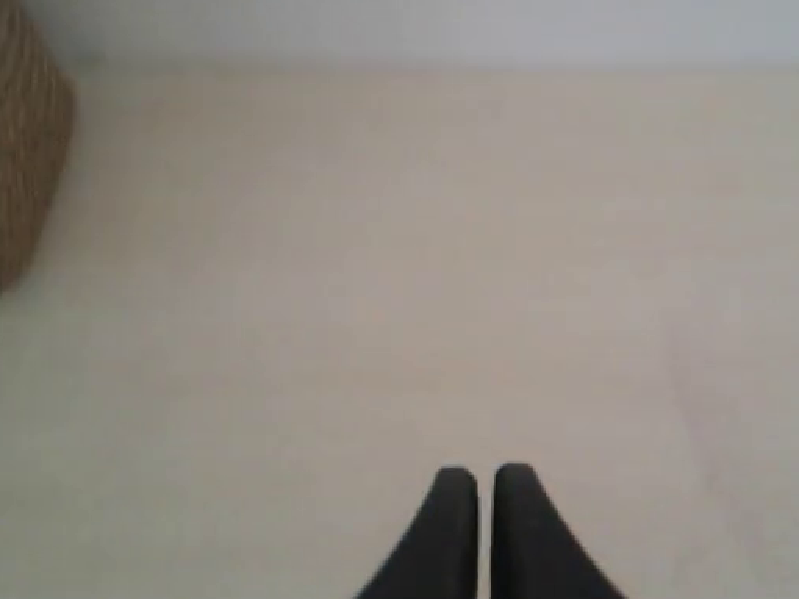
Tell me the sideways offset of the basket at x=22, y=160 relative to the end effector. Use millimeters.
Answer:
left by 222 millimeters
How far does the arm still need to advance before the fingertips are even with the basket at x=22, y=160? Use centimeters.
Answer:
~28 centimeters
